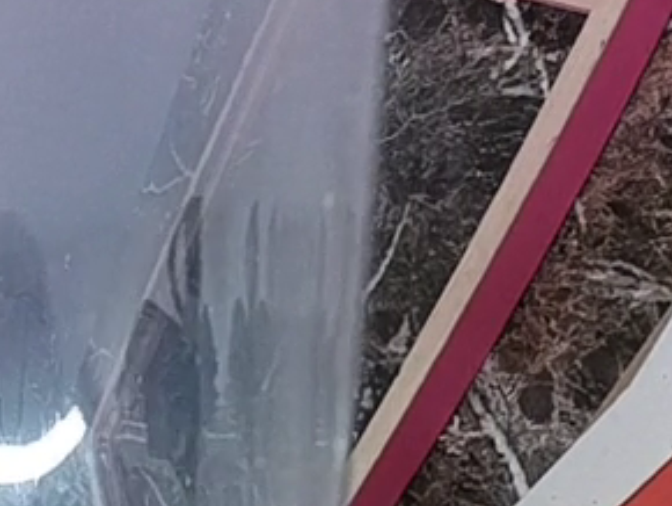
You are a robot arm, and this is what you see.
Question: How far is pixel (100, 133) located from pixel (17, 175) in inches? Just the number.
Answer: 2.3

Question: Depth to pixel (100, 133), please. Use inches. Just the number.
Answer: 10.4

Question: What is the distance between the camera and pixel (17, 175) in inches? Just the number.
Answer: 11.8

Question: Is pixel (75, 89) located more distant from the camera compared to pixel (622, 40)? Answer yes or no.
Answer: yes

